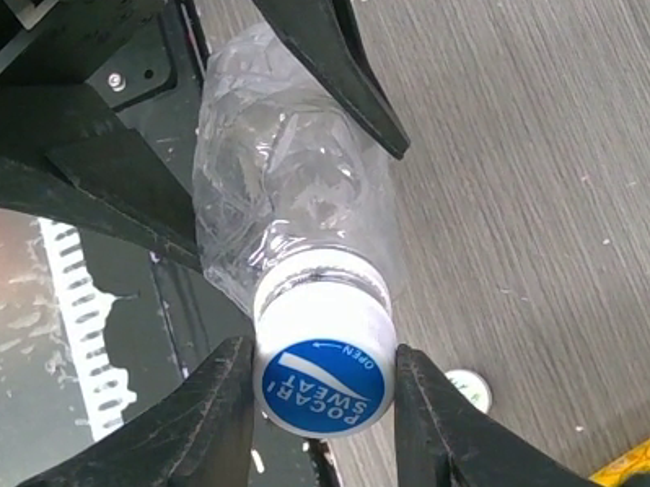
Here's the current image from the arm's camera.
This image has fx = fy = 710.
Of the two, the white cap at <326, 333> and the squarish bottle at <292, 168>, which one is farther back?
The squarish bottle is the farther one.

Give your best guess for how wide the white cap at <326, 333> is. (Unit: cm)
Roughly 2.8 cm.

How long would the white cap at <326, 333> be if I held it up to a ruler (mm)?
Roughly 40 mm at its longest.

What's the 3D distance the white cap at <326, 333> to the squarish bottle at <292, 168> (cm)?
I'd say 5.8 cm.

